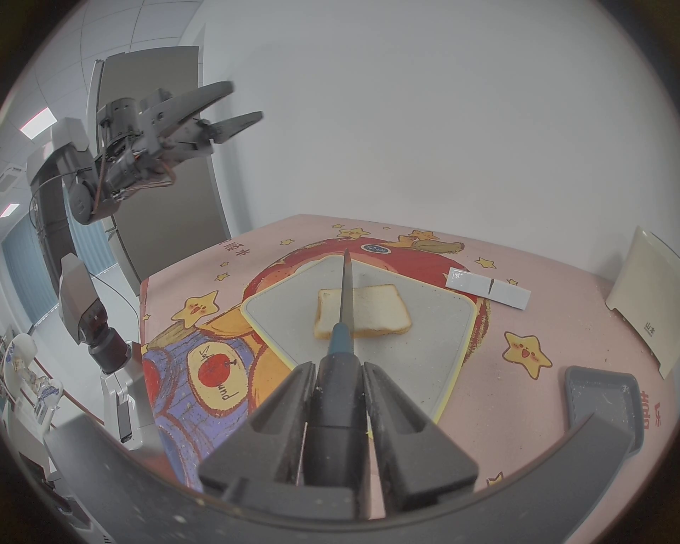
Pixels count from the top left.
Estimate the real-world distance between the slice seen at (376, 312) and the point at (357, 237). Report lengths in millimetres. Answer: 267
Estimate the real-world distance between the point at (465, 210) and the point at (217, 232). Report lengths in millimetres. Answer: 1001
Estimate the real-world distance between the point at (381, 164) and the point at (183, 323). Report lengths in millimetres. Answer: 551
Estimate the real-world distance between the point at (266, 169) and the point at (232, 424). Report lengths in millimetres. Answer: 876
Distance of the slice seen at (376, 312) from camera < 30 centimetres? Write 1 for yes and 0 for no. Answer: 1
